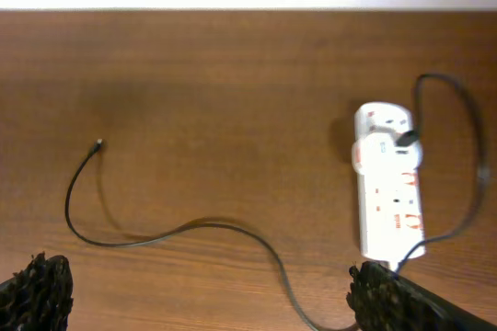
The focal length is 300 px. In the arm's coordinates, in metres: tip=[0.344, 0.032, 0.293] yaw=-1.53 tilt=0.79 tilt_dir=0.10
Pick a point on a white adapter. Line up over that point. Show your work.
White adapter: at (386, 162)
Where the gripper would land: (230, 276)
Gap right in the image ≈ 0.186 m
Gap up in the image ≈ 0.128 m
Image right, in the arm's axes = (cos(yaw), sin(yaw)) = (cos(-1.53), sin(-1.53)) = (0.041, -0.999)
Image up, in the arm's axes = (-sin(yaw), cos(yaw)) = (0.999, 0.041)
Move = gap right × image right + gap up × image up = 0.186 × (0.041, -0.999) + 0.128 × (0.999, 0.041) = (0.135, -0.181) m
New position = tip + move = (0.344, 0.032) + (0.135, -0.181) = (0.479, -0.149) m
Length of the move = √(0.135² + (-0.181)²) = 0.226 m
Lined up to begin with (within 0.02 m)? 0.226 ≥ 0.02, so no
